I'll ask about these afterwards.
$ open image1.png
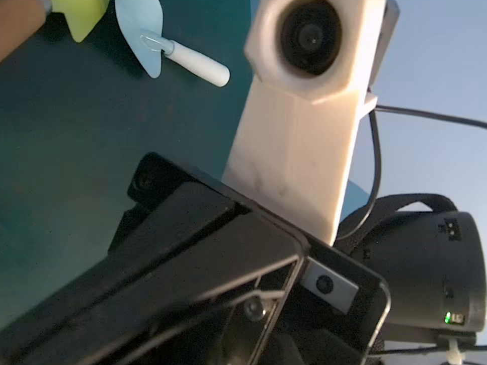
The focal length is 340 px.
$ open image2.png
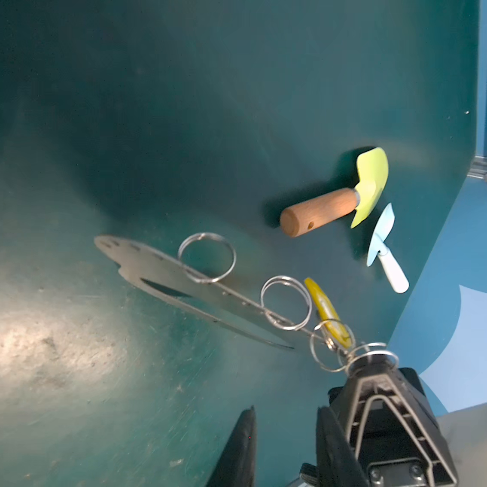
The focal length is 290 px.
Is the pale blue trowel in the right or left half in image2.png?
right

